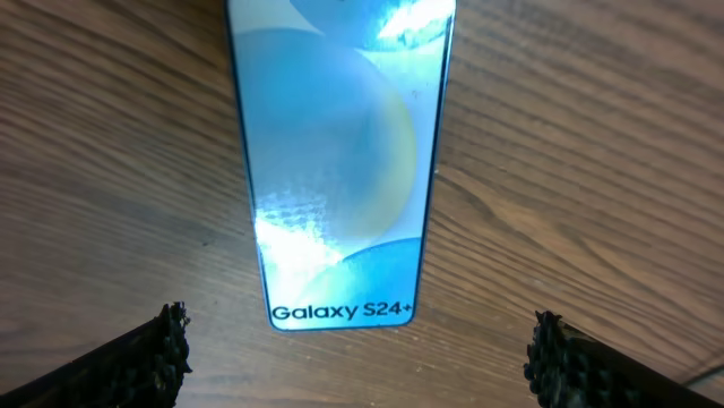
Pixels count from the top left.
i need the depth for pixel (238, 331) -> 19.6 centimetres
i need the depth for pixel (703, 351) -> 24.7 centimetres
i need the depth for pixel (45, 79) -> 12.8 centimetres
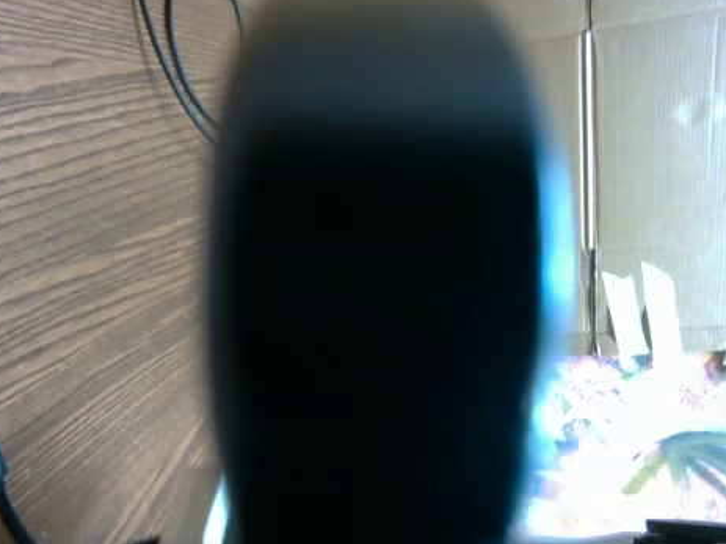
i need the depth for pixel (668, 250) -> 94.2 centimetres
i need the depth for pixel (134, 449) -> 34.2 centimetres
i need the depth for pixel (188, 107) -> 43.5 centimetres
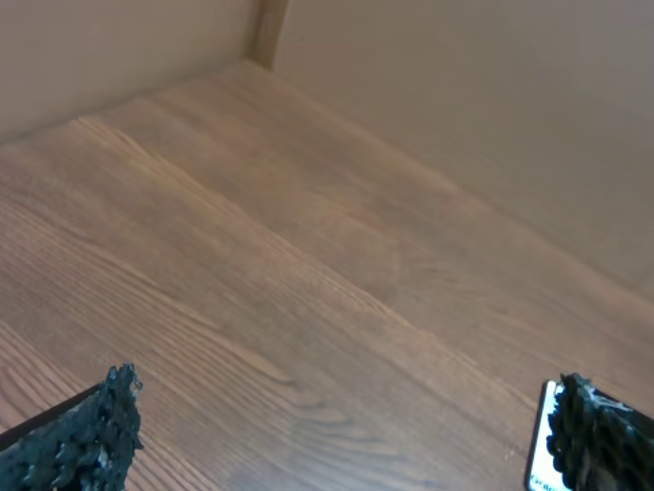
i need the depth for pixel (78, 222) -> 51.7 centimetres
i need the depth for pixel (428, 274) -> 63.6 centimetres
i need the depth for pixel (315, 284) -> 56.0 centimetres
